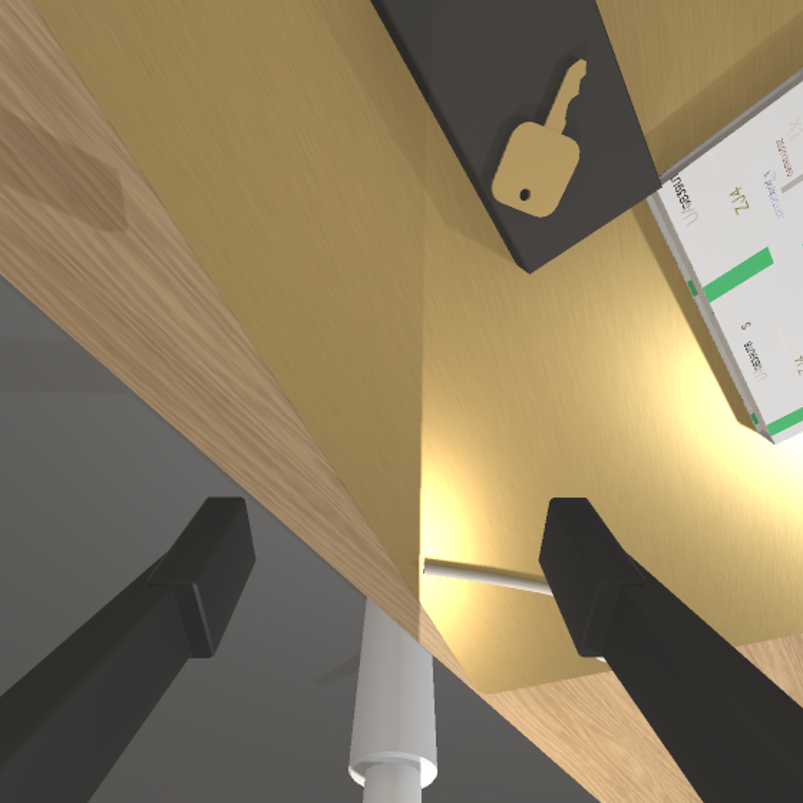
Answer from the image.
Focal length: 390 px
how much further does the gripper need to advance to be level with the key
7.2 cm
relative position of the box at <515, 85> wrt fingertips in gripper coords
right 3.9 cm, then up 12.0 cm, then forward 7.3 cm
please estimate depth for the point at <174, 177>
16.4 cm
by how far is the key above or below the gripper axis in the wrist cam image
up 10.0 cm
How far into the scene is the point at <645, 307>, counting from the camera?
18.6 cm
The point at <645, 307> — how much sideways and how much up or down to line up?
right 11.7 cm, then up 4.3 cm
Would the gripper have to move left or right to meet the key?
right
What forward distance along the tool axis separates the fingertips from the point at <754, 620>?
12.1 cm
